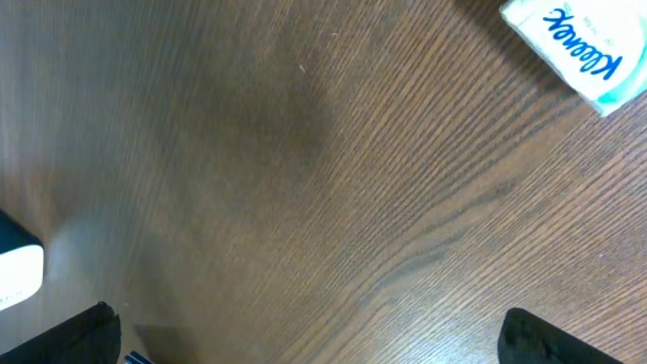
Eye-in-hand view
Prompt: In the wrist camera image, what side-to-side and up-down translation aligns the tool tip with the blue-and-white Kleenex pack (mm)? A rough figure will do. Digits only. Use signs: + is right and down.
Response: (+92, -67)

